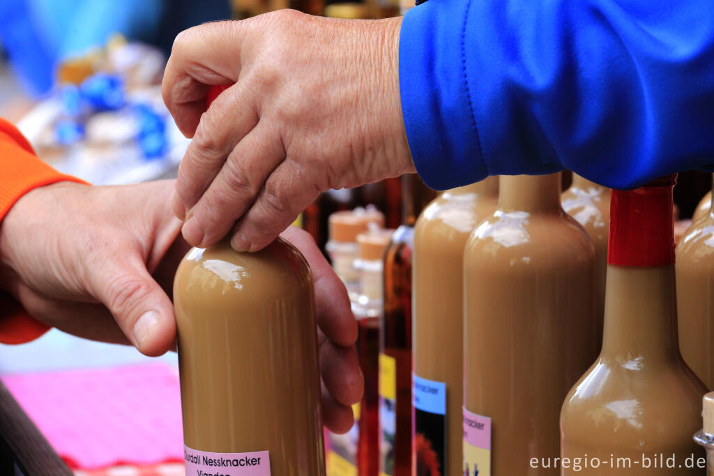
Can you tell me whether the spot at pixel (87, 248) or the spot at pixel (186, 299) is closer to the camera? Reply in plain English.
Of the spot at pixel (87, 248) and the spot at pixel (186, 299), the one in front from the camera's view is the spot at pixel (186, 299).
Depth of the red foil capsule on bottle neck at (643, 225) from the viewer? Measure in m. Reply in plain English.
Relative to the camera, the red foil capsule on bottle neck at (643, 225) sits at a depth of 0.62 metres.
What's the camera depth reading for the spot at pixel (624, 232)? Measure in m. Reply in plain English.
The scene depth at the spot at pixel (624, 232) is 0.63 metres.
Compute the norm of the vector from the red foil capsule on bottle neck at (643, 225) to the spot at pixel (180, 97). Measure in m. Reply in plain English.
The distance of the red foil capsule on bottle neck at (643, 225) from the spot at pixel (180, 97) is about 0.29 metres.
